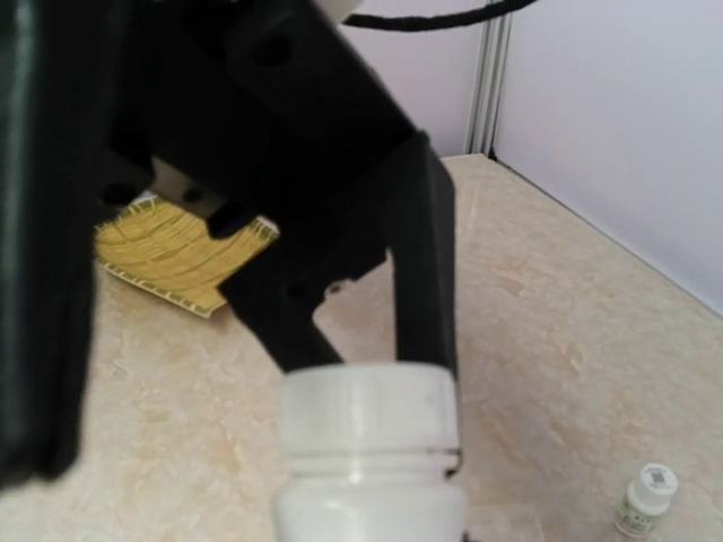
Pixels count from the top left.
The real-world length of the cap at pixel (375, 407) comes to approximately 3 cm.
